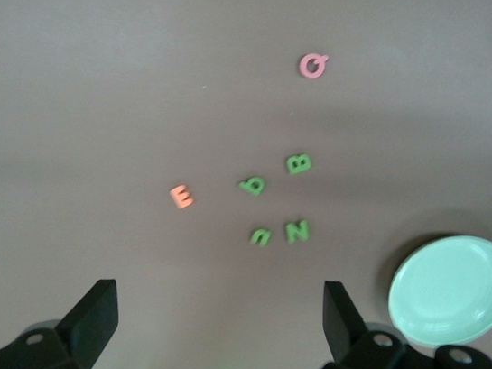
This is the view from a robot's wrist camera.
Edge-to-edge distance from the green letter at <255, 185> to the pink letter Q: 15.3 cm
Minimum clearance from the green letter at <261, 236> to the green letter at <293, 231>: 2.3 cm
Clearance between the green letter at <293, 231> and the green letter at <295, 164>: 7.4 cm
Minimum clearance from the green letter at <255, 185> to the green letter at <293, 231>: 6.8 cm
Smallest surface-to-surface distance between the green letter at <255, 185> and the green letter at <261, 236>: 5.6 cm
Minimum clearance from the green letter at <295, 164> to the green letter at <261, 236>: 9.2 cm
